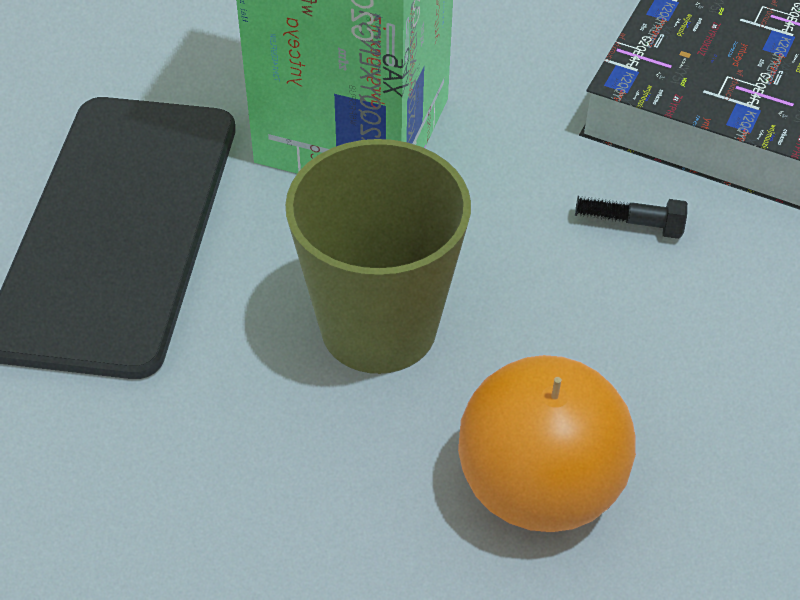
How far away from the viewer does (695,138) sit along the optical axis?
59.1 cm

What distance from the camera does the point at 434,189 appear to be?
20.07 inches

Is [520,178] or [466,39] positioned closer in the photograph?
[520,178]

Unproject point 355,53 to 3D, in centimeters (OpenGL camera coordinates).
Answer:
(-1.9, 10.3, -53.3)

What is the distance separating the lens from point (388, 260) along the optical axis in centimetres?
54.7

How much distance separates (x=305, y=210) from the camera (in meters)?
0.503

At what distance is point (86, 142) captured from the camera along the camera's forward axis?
0.603 meters

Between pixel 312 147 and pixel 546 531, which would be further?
pixel 312 147

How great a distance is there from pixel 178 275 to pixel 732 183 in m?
0.261

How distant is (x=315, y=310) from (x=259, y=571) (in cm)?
10.8

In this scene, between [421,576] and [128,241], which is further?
[128,241]

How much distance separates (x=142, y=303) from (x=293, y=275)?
67 millimetres

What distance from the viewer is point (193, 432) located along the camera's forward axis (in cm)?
51.0

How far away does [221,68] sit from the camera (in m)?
0.650

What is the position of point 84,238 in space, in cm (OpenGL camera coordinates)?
(-14.0, 2.7, -56.4)

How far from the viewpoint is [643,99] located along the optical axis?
59.4 cm

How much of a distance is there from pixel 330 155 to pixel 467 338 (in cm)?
10.0
